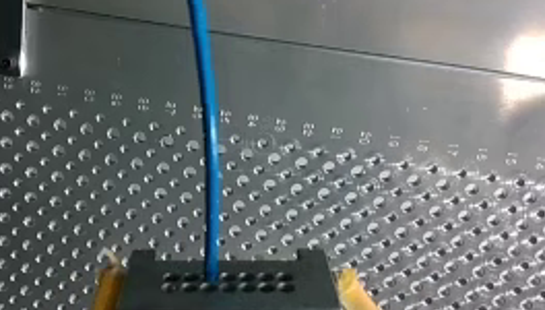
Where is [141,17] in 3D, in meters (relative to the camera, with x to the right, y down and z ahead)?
(-0.091, -0.095, 0.432)

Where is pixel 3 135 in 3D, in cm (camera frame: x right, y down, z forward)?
(-20.1, -1.5, 45.3)

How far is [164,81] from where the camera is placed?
17.40 inches

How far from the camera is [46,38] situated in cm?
43.7

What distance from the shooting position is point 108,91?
17.49 inches

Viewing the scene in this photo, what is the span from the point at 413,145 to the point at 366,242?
7.9 cm

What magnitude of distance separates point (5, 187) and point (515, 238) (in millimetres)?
380

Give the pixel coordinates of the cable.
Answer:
(207,94)

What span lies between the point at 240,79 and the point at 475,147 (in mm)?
170

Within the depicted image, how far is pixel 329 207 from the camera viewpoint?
0.460 metres

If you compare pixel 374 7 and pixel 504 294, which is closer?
pixel 374 7

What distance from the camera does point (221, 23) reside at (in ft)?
1.418

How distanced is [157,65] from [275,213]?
13.7cm

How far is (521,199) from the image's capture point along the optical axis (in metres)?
0.454

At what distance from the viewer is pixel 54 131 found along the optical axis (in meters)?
0.452

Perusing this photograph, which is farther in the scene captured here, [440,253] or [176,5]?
[440,253]

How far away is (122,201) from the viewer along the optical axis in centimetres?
46.4
